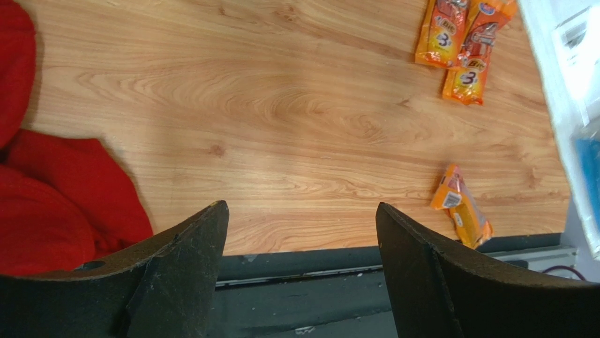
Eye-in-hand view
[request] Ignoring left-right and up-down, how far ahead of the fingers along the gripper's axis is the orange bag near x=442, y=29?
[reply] 336 millimeters.
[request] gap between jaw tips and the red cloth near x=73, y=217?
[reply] 200 millimeters.
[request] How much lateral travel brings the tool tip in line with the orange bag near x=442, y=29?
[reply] Right by 188 millimeters.
